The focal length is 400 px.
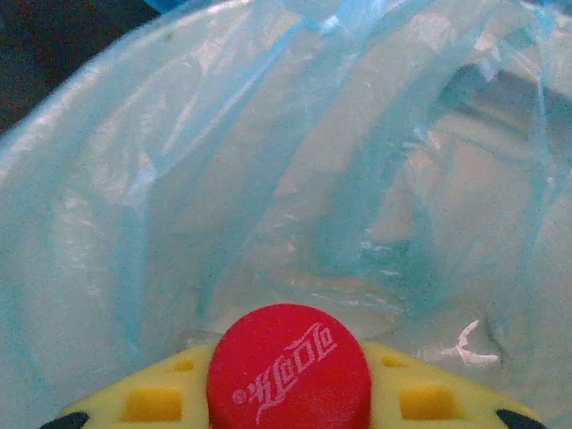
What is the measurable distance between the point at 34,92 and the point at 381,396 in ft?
1.05

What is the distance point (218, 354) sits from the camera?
73 millimetres

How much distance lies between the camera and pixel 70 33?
259 mm

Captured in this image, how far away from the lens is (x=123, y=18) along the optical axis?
260 mm

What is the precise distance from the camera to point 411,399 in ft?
0.23

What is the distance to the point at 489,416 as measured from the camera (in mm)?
64

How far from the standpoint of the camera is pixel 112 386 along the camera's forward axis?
70 millimetres

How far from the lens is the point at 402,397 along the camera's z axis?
68mm

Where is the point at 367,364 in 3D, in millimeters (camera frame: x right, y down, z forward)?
(15, 28, 72)

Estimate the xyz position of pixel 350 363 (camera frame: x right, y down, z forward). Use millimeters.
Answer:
(12, 28, 73)

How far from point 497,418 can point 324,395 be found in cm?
2.8

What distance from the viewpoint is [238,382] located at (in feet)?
0.23

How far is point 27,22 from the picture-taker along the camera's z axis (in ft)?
0.81

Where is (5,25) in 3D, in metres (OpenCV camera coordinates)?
(-0.174, -0.117, 0.244)

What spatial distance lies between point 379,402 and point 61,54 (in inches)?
11.71
